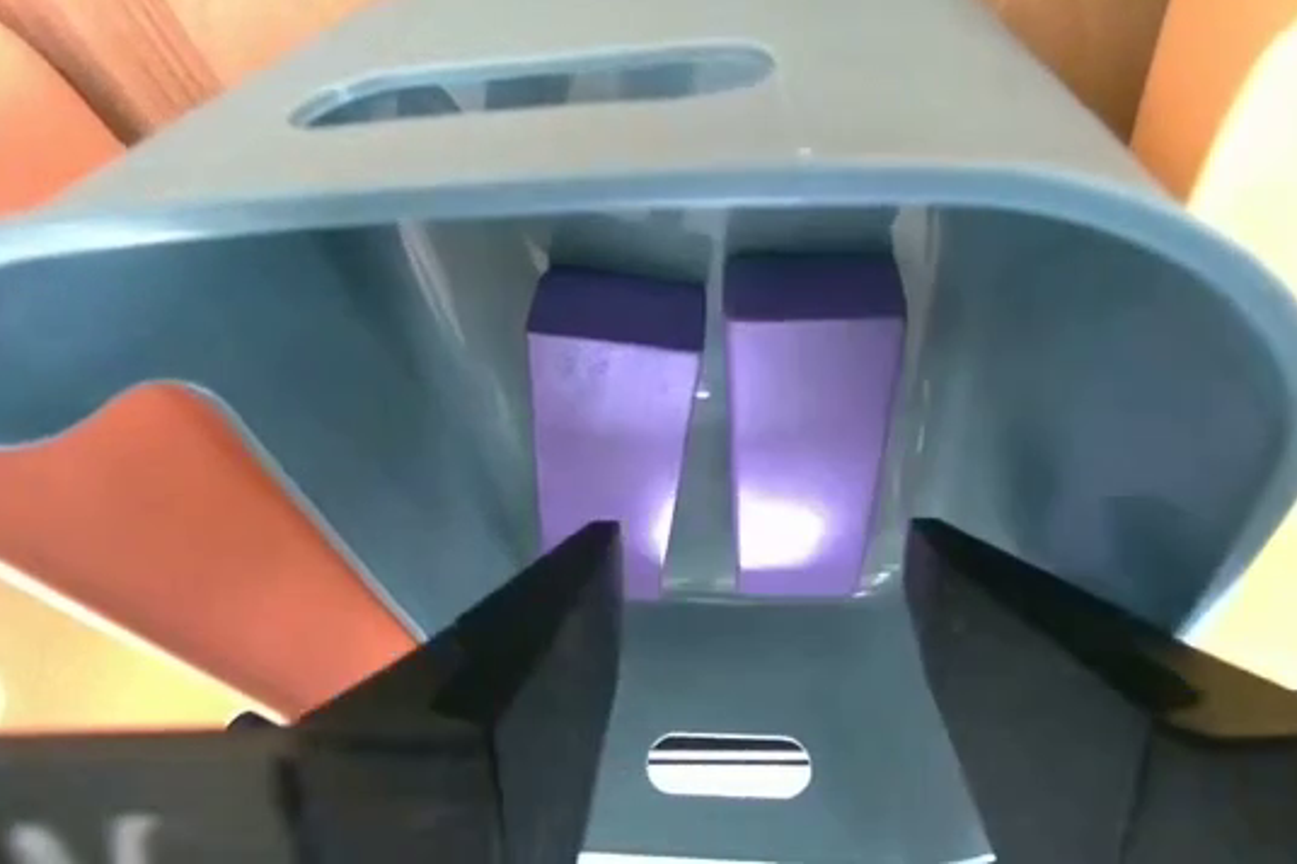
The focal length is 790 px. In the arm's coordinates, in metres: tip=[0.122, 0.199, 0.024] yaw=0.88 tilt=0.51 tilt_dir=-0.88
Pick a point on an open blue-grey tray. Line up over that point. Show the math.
Open blue-grey tray: at (1094, 356)
Spot straight below the gripper: (784, 452)
Gap right in the picture ~ 0.028 m
Gap up in the picture ~ 0.041 m
Picture right, in the arm's axes = (cos(yaw), sin(yaw)) = (cos(0.88), sin(0.88)) = (0.637, 0.771)
Picture up, in the arm's axes = (-sin(yaw), cos(yaw)) = (-0.771, 0.637)
Move = gap right * picture right + gap up * picture up = 0.028 * (0.637, 0.771) + 0.041 * (-0.771, 0.637) = (-0.014, 0.048) m
New position = tip + move = (0.122, 0.199) + (-0.014, 0.048) = (0.108, 0.247) m
Distance to move = sqrt((-0.014)**2 + 0.048**2) = 0.050 m
Already lined up (within 0.02 m)? 0.050 >= 0.02, so no
